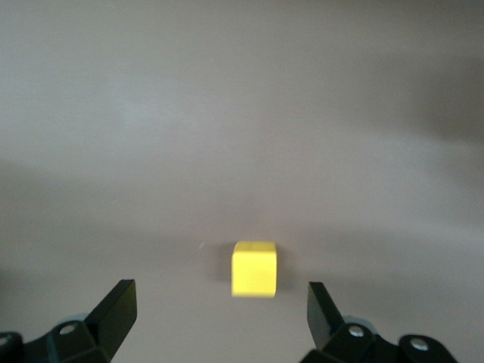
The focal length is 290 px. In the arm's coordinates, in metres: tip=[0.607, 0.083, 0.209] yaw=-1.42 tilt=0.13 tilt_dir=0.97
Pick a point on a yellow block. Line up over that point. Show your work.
Yellow block: pixel (254, 257)
Going straight down, the gripper lands at: (250, 224)
Offset right in the image ≈ 0.008 m
Offset up in the image ≈ -0.028 m
Image right, in the arm's axes = (cos(yaw), sin(yaw)) = (cos(-1.42), sin(-1.42)) = (0.150, -0.989)
Image up, in the arm's axes = (-sin(yaw), cos(yaw)) = (0.989, 0.150)
Move = offset right × image right + offset up × image up = 0.008 × (0.150, -0.989) + (-0.028) × (0.989, 0.150) = (-0.026, -0.012) m
Goal = tip + move = (0.607, 0.083) + (-0.026, -0.012) = (0.581, 0.071) m
Length of the move = √((-0.026)² + (-0.012)²) = 0.029 m
Lined up already (within 0.02 m)? 0.029 ≥ 0.02, so no
